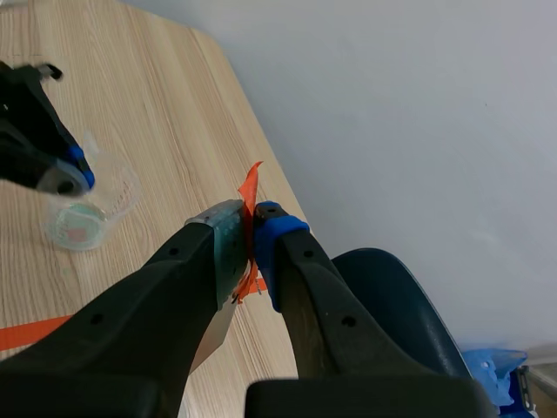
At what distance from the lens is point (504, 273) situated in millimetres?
1343

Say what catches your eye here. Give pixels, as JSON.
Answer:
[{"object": "clear cup", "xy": [87, 212]}]

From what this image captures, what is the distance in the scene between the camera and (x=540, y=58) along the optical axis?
797 mm

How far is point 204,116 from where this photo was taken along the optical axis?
65.5 cm

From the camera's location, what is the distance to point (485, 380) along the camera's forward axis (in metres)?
1.736

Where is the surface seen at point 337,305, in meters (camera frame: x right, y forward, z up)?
(0.011, 0.071, -0.020)

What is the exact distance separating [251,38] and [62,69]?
0.468 metres

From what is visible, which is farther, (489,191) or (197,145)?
(489,191)

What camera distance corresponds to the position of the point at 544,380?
178.0 centimetres

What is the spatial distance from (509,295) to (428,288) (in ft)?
1.127

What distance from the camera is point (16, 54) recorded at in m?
0.489

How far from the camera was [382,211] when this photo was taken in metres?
1.188

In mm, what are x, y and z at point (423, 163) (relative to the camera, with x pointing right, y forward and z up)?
(425, 1034, 133)

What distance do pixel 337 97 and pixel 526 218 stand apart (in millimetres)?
781

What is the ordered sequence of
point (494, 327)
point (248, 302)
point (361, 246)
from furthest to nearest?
point (494, 327), point (361, 246), point (248, 302)

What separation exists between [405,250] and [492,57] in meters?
0.731

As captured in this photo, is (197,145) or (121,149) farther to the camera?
(197,145)

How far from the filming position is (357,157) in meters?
1.046
